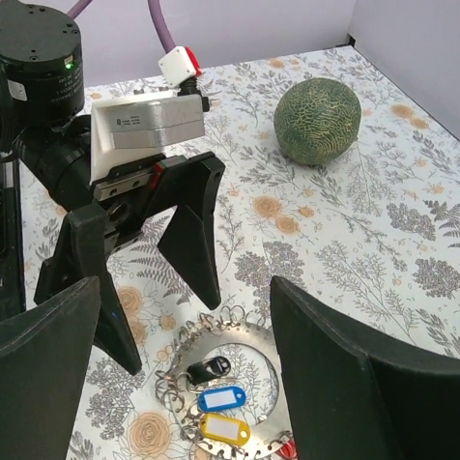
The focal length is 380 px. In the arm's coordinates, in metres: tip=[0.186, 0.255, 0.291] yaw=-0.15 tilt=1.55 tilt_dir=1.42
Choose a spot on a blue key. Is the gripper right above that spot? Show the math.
Blue key: pixel (215, 400)
Spot straight below the gripper: (184, 436)
Gap right in the picture ≈ 0.031 m
Gap up in the picture ≈ 0.032 m
Picture right, in the arm's axes = (cos(yaw), sin(yaw)) = (cos(-0.15), sin(-0.15)) = (0.989, -0.149)
Picture up, in the arm's axes = (-sin(yaw), cos(yaw)) = (0.149, 0.989)
Move = gap right × picture right + gap up × picture up = 0.031 × (0.989, -0.149) + 0.032 × (0.149, 0.989) = (0.035, 0.027) m
Target = tip + move = (0.186, 0.255) + (0.035, 0.027) = (0.221, 0.282) m
Length of the move = √(0.035² + 0.027²) = 0.044 m
Lined up (within 0.02 m)? 0.044 ≥ 0.02, so no
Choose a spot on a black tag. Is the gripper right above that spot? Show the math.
Black tag: pixel (211, 369)
Spot straight below the gripper: (184, 436)
Gap right in the picture ≈ 0.027 m
Gap up in the picture ≈ 0.064 m
Picture right, in the arm's axes = (cos(yaw), sin(yaw)) = (cos(-0.15), sin(-0.15)) = (0.989, -0.149)
Picture up, in the arm's axes = (-sin(yaw), cos(yaw)) = (0.149, 0.989)
Move = gap right × picture right + gap up × picture up = 0.027 × (0.989, -0.149) + 0.064 × (0.149, 0.989) = (0.036, 0.059) m
Target = tip + move = (0.186, 0.255) + (0.036, 0.059) = (0.222, 0.314) m
Length of the move = √(0.036² + 0.059²) = 0.069 m
Lined up (within 0.02 m)? 0.069 ≥ 0.02, so no
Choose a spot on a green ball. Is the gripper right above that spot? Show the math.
Green ball: pixel (318, 113)
Spot straight below the gripper: (184, 436)
Gap right in the picture ≈ 0.171 m
Gap up in the picture ≈ 0.361 m
Picture right, in the arm's axes = (cos(yaw), sin(yaw)) = (cos(-0.15), sin(-0.15)) = (0.989, -0.149)
Picture up, in the arm's axes = (-sin(yaw), cos(yaw)) = (0.149, 0.989)
Move = gap right × picture right + gap up × picture up = 0.171 × (0.989, -0.149) + 0.361 × (0.149, 0.989) = (0.223, 0.332) m
Target = tip + move = (0.186, 0.255) + (0.223, 0.332) = (0.409, 0.587) m
Length of the move = √(0.223² + 0.332²) = 0.400 m
Lined up (within 0.02 m)? 0.400 ≥ 0.02, so no
